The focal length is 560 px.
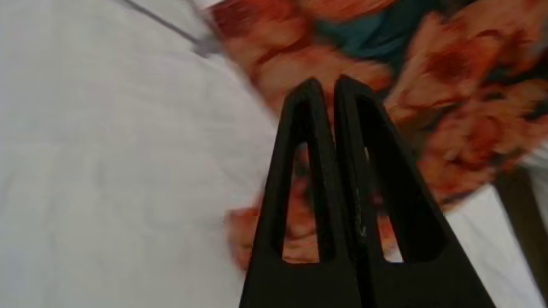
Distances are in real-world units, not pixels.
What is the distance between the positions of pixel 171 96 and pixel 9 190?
30.3 cm

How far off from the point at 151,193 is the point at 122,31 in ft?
1.078

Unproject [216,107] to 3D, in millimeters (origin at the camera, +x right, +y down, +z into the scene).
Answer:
(-99, -81, 964)

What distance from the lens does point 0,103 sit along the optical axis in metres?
0.810

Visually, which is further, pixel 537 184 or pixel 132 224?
pixel 537 184

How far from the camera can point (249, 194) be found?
34.70 inches

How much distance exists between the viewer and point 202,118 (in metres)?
0.942

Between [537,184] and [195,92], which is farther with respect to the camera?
[537,184]

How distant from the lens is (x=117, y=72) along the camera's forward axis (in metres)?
0.926

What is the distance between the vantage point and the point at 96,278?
726mm

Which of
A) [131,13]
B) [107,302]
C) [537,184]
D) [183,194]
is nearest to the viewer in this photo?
[107,302]

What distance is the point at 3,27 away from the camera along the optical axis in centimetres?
88.5

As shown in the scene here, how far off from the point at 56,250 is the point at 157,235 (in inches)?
5.27

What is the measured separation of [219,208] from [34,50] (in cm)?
39.2

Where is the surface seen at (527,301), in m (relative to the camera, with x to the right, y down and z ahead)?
(0.429, 0.248, 0.942)

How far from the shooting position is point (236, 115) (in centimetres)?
97.0

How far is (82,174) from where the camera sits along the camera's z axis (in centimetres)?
80.0

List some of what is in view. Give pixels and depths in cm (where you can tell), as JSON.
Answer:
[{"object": "hanging shirt", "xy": [458, 3]}, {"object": "grey bar", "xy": [125, 1], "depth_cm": 102.6}]
